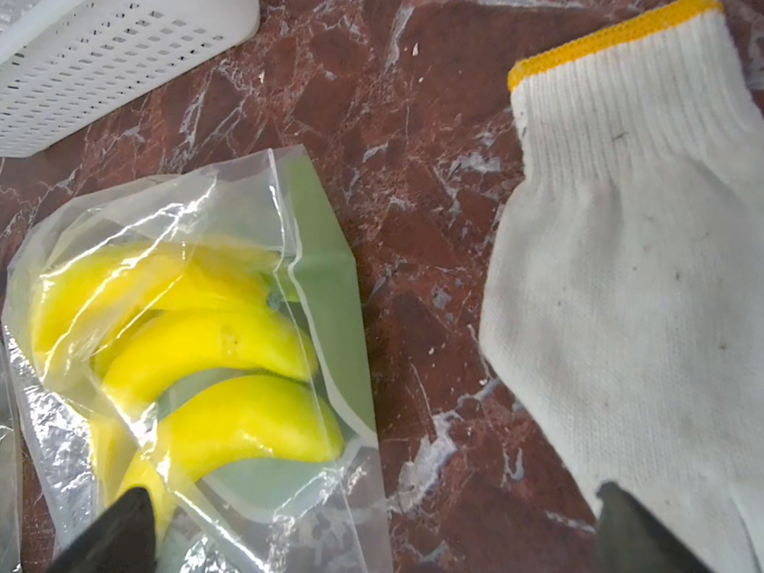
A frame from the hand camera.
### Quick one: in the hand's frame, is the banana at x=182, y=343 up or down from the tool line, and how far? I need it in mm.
down 64 mm

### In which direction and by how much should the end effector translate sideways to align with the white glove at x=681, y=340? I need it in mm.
right 89 mm

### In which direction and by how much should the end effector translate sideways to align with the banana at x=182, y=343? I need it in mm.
left 87 mm

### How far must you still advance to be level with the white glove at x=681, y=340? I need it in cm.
5.7 cm

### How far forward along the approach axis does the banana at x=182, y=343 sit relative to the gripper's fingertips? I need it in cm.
12.1 cm

